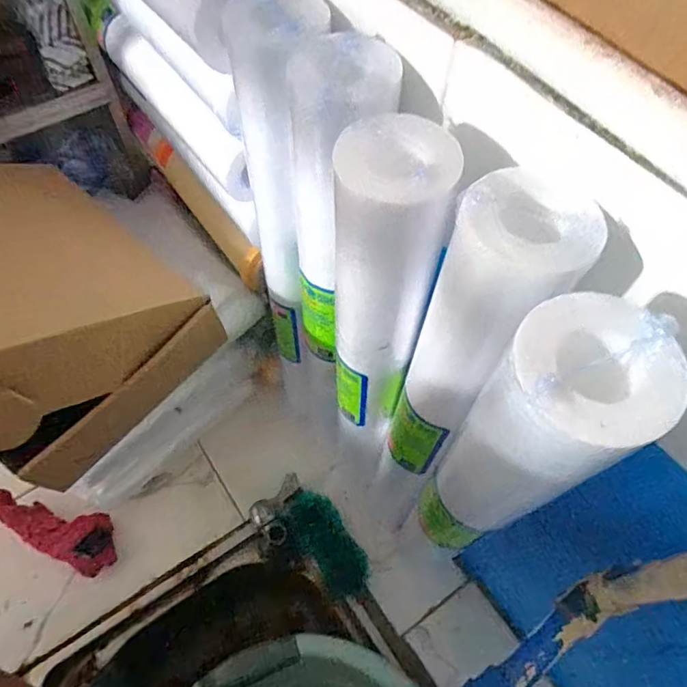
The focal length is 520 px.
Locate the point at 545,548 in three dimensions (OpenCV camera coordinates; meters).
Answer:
(0.225, 0.229, 0.575)

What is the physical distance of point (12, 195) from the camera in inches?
19.68

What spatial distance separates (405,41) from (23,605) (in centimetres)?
68.6

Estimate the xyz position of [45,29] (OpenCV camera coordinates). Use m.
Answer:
(-0.301, -0.318, 0.522)

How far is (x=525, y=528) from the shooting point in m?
0.59

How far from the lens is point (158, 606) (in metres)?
0.60

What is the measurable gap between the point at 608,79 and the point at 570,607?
312mm

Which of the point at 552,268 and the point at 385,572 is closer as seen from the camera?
the point at 552,268

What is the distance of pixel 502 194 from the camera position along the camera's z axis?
22.3cm

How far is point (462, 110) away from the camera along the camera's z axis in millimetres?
264

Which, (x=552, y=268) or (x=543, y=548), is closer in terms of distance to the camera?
(x=552, y=268)

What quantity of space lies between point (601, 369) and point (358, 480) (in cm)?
51.0

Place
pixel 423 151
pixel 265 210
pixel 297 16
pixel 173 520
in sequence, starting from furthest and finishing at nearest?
pixel 173 520, pixel 265 210, pixel 297 16, pixel 423 151

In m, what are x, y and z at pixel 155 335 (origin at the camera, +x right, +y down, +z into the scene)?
(-0.158, -0.007, 0.435)

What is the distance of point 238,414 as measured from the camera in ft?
2.33

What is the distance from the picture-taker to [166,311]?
43.5cm

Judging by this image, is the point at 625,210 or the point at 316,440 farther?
the point at 316,440

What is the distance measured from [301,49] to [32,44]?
1.368 feet

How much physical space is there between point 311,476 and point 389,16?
0.52m

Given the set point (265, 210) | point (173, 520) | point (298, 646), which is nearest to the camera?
point (265, 210)

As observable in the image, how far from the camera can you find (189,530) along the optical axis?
0.64 meters

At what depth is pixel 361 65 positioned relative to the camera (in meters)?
0.27

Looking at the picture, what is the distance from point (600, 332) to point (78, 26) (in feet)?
1.97
